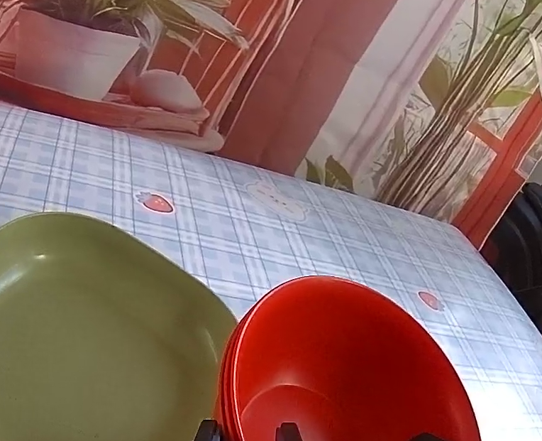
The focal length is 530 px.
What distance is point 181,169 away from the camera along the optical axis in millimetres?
492

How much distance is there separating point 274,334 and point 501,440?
28.8 cm

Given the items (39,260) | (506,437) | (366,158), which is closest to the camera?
(39,260)

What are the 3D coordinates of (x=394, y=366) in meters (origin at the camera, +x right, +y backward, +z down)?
(0.053, -0.216, 0.061)

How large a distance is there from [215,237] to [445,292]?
25.8cm

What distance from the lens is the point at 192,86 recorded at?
62.5 centimetres

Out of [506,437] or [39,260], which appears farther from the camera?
[506,437]

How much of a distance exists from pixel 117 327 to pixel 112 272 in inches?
1.24

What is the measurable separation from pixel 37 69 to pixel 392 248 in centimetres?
43.8

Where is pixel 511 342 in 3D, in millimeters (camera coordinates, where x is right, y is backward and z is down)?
(256, -511, 121)

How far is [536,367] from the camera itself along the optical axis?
497mm

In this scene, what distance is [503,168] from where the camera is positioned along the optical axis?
80.7 centimetres

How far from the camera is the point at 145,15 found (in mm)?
547

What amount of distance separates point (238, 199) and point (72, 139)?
0.531 feet

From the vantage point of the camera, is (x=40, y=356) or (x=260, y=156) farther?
(x=260, y=156)

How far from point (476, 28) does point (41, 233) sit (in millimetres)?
618

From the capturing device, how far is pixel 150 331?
27.5cm

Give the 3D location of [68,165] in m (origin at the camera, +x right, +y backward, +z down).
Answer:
(-0.164, -0.412, -0.048)

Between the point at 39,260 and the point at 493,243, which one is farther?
the point at 493,243

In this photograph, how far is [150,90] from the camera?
60.8 centimetres

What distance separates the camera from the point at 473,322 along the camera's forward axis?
1.657 feet

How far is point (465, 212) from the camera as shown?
84.1 centimetres

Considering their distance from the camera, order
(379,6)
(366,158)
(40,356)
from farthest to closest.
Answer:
(366,158)
(379,6)
(40,356)
